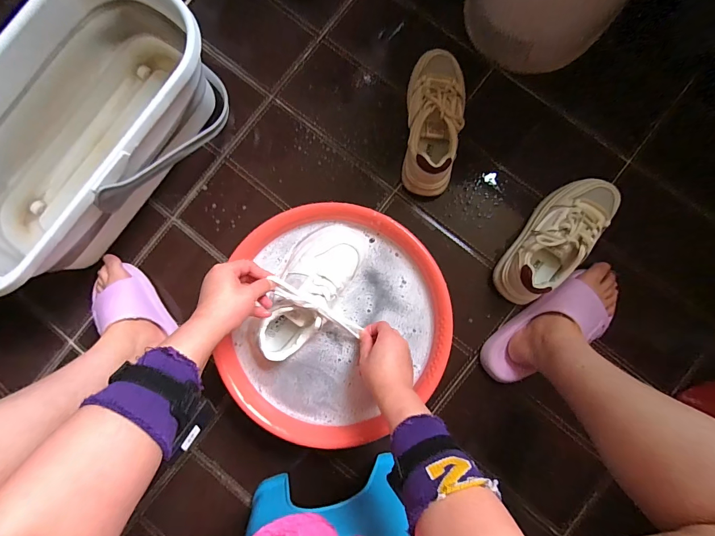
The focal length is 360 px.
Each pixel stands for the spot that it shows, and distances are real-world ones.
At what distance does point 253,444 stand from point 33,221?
57.0 centimetres

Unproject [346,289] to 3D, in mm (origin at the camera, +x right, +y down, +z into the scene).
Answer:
(-17, 35, 583)

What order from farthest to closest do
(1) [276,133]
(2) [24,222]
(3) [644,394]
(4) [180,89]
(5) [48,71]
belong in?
(1) [276,133] > (2) [24,222] > (5) [48,71] > (4) [180,89] > (3) [644,394]

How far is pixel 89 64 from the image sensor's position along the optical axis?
612 mm

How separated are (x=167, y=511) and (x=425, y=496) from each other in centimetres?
65.9

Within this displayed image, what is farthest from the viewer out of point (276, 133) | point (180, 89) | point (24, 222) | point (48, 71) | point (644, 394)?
point (276, 133)

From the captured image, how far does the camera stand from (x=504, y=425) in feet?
2.234

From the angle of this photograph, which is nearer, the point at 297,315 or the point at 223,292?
the point at 223,292

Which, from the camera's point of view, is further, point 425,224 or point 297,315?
point 425,224

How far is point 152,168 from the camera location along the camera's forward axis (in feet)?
1.924

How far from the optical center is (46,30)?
548 millimetres

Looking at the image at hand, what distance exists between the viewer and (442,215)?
68.5cm

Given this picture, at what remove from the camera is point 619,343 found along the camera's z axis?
0.797 m

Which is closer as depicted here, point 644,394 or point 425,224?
point 644,394

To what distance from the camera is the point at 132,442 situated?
297mm

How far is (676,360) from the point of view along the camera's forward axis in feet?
2.182

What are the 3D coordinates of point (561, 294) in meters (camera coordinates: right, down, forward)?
(0.342, 0.045, 0.610)

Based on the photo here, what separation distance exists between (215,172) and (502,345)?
0.617m

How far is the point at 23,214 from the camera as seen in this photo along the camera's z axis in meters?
0.645

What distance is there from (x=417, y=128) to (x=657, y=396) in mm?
478

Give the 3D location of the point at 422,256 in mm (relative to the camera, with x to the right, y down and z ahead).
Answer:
(98, -18, 552)

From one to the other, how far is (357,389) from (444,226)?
333mm

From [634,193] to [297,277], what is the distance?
742mm
